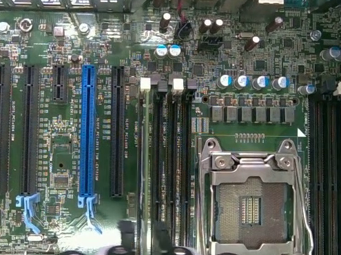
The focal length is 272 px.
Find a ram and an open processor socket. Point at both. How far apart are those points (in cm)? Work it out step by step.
Ram: at (146, 148), depth ≈ 19.3 cm
Open processor socket: at (253, 201), depth ≈ 19.3 cm
Offset in the image plane ≈ 8.6 cm
Depth offset = 19.3 - 19.3 = 0.0 cm
Straight-line distance = √(offset in the image plane² + depth offset²) = √(8.6² + 0.0²) = 8.6 cm
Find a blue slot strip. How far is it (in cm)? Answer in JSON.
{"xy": [87, 137], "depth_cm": 19.0}
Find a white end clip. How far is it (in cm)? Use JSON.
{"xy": [146, 84], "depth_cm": 17.9}
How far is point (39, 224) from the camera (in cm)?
19.2
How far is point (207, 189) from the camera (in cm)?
19.3
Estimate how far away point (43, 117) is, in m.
0.20
